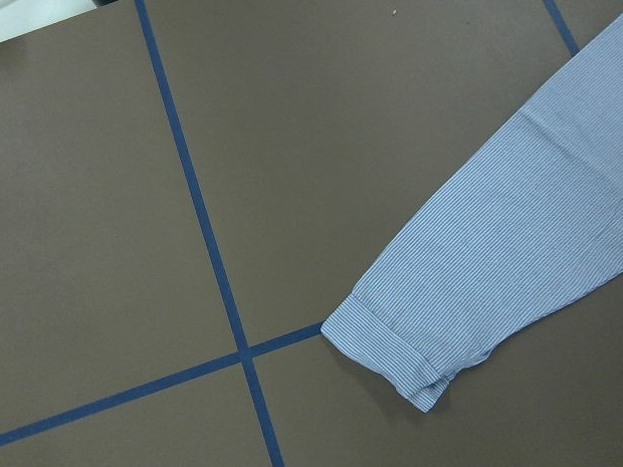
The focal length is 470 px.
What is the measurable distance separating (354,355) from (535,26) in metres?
0.375

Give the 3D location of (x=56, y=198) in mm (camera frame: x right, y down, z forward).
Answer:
(-254, -35, 468)

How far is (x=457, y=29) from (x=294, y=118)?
19.0 centimetres

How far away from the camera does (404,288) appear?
1.395 feet

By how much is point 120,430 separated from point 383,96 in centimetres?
40.0

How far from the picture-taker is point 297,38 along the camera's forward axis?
1.602ft

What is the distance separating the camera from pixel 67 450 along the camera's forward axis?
0.417m

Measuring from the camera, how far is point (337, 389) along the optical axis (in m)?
0.414

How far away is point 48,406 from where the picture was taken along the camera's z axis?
1.399 feet

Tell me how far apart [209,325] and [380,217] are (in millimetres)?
189

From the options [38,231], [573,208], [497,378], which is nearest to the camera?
[497,378]

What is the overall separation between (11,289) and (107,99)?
211 millimetres

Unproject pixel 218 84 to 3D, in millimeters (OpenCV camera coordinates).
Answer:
(-95, -153, 483)

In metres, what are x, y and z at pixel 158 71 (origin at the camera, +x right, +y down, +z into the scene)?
(-0.160, -0.169, 0.491)

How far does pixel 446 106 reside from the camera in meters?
0.462

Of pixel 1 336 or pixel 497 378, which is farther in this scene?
pixel 1 336

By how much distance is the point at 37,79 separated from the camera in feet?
1.633

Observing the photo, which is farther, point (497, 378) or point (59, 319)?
point (59, 319)

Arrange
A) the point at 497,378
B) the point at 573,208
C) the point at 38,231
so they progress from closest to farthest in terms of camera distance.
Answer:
the point at 497,378 < the point at 573,208 < the point at 38,231

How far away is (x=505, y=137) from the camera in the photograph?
45.3 centimetres

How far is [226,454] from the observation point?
1.338 feet

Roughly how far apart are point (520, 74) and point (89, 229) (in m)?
0.451

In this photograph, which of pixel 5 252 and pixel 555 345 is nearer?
pixel 555 345
